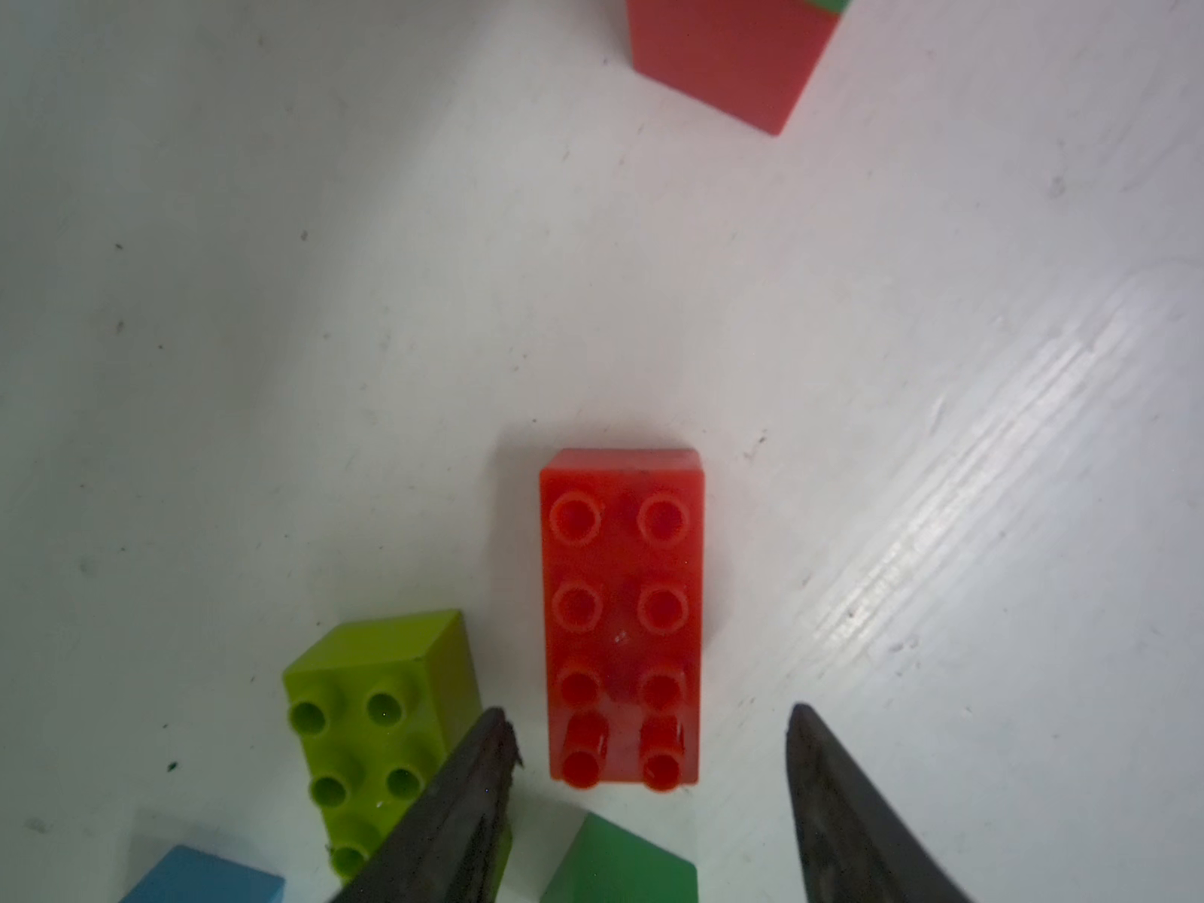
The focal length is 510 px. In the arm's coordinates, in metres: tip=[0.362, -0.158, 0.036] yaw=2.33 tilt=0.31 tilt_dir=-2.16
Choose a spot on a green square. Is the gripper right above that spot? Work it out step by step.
Green square: at (616, 867)
Spot straight below the gripper: (654, 712)
Gap right in the image ≈ -0.010 m
Gap up in the image ≈ -0.048 m
Image right, in the arm's axes = (cos(yaw), sin(yaw)) = (cos(2.33), sin(2.33)) = (-0.688, 0.725)
Image up, in the arm's axes = (-sin(yaw), cos(yaw)) = (-0.725, -0.688)
Move = gap right × image right + gap up × image up = -0.010 × (-0.688, 0.725) + (-0.048) × (-0.725, -0.688) = (0.042, 0.026) m
Goal = tip + move = (0.362, -0.158) + (0.042, 0.026) = (0.404, -0.132) m
Length of the move = √(0.042² + 0.026²) = 0.049 m
Lined up (within 0.02 m)? 0.049 ≥ 0.02, so no
